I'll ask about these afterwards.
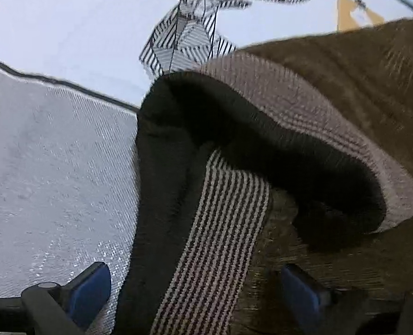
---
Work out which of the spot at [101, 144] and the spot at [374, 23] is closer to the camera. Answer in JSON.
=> {"value": "spot at [101, 144]"}
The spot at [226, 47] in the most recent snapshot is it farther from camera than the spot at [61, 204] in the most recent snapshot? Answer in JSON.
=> {"value": true}
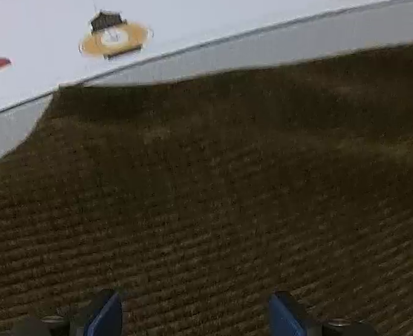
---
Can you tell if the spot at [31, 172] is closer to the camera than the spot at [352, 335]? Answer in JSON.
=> {"value": false}
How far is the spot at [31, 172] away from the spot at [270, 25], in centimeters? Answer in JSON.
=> {"value_cm": 24}
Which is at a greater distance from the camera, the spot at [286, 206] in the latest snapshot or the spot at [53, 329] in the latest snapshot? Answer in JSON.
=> {"value": "spot at [286, 206] in the latest snapshot"}
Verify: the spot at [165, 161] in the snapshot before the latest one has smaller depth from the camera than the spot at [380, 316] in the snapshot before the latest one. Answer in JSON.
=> {"value": false}
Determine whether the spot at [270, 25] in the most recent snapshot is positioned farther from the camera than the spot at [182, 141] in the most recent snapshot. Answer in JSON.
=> {"value": true}
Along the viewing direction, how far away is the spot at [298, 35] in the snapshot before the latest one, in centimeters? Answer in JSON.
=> {"value_cm": 29}
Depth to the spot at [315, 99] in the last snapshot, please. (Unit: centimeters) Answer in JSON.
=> {"value_cm": 26}
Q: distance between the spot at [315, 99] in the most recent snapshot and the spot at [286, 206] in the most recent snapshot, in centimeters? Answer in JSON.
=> {"value_cm": 7}
